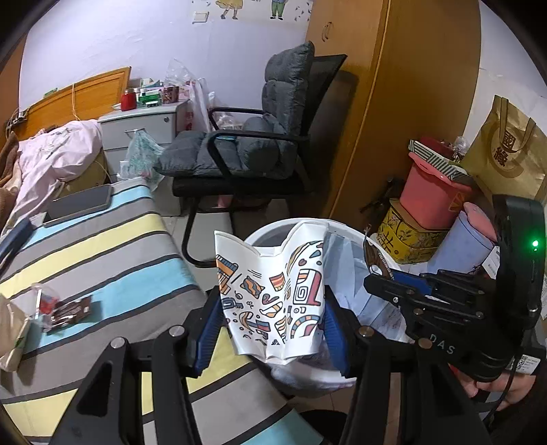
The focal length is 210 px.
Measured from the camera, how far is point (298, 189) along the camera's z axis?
2.226ft

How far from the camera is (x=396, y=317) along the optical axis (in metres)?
0.232

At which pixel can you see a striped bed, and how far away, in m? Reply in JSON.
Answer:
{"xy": [103, 260], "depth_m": 0.204}

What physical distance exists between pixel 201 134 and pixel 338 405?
1099 millimetres

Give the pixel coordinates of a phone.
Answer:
[82,204]

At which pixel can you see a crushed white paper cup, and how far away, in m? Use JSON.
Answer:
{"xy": [274, 291], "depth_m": 0.115}

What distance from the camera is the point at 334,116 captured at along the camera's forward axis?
0.624 meters

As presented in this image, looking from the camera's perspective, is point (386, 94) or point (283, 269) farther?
point (386, 94)

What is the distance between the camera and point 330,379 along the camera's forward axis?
0.150 meters

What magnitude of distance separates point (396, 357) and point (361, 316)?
0.296 meters

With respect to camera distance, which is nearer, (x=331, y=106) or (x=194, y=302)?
(x=194, y=302)

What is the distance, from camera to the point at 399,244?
65.6cm

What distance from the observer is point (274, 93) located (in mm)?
554

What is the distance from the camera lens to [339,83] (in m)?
0.553

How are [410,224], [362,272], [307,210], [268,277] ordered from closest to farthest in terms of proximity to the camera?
[268,277] → [362,272] → [410,224] → [307,210]

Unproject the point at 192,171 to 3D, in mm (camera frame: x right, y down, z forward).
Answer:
(-228, -189, 566)

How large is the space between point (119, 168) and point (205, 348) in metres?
1.029

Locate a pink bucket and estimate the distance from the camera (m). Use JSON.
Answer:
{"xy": [434, 195], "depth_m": 0.509}

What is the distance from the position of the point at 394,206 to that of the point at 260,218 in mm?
683

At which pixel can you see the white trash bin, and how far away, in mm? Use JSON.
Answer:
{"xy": [270, 229], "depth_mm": 292}

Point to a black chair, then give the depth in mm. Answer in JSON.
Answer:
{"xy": [260, 157], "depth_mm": 571}

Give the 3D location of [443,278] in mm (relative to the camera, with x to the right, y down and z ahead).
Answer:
(157, 39, 142)

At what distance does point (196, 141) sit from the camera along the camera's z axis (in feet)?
2.200
